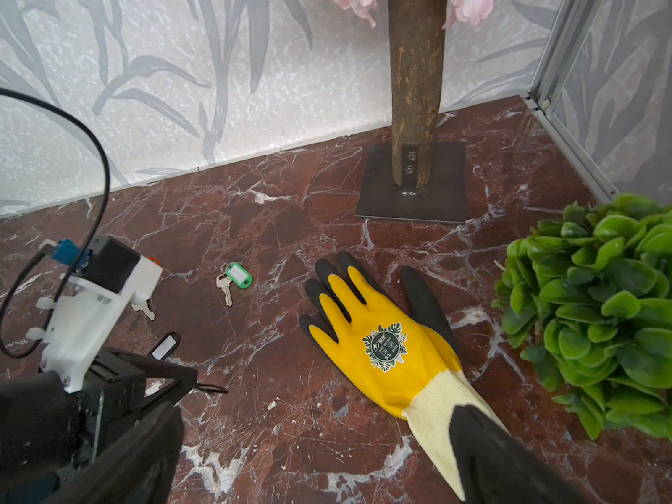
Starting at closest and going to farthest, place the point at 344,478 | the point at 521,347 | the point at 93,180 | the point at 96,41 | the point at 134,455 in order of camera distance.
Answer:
the point at 134,455 < the point at 344,478 < the point at 521,347 < the point at 96,41 < the point at 93,180

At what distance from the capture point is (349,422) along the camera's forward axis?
28.6 centimetres

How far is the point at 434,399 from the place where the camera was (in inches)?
10.17

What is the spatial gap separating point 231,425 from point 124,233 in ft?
1.25

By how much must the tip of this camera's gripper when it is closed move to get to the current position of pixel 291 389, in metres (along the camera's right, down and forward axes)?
(-0.043, 0.091, 0.215)

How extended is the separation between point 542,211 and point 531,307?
0.20 m

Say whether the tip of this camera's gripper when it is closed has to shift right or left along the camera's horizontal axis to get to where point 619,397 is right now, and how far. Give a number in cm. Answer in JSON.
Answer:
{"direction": "right", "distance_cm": 17.0}

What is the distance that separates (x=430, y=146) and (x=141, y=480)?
0.38 meters

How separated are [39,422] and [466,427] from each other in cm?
22.2

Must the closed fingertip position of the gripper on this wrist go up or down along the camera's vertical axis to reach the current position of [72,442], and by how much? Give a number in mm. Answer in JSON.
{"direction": "down", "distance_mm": 58}

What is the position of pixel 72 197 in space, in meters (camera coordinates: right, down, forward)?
(-0.562, -0.108, 0.562)

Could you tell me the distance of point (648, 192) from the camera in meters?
0.39

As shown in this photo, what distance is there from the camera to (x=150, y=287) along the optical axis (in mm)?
205

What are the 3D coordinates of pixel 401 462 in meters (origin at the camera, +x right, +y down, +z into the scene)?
(0.059, 0.181, 0.264)

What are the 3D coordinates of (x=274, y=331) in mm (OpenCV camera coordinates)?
(-78, 92, 346)

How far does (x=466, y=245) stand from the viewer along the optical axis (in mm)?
365

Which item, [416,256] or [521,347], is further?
[416,256]

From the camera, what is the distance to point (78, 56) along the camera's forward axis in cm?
40.1

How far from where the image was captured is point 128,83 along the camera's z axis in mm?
437

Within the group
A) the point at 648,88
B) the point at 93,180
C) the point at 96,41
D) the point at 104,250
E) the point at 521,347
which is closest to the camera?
the point at 104,250

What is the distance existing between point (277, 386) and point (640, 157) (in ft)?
1.70

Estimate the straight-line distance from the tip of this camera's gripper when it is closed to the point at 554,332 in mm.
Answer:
179

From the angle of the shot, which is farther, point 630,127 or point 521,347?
point 630,127

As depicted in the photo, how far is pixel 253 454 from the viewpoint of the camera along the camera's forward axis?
0.929 feet

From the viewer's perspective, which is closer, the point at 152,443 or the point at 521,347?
the point at 152,443

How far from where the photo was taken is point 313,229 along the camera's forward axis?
41.6cm

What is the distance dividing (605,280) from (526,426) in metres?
0.15
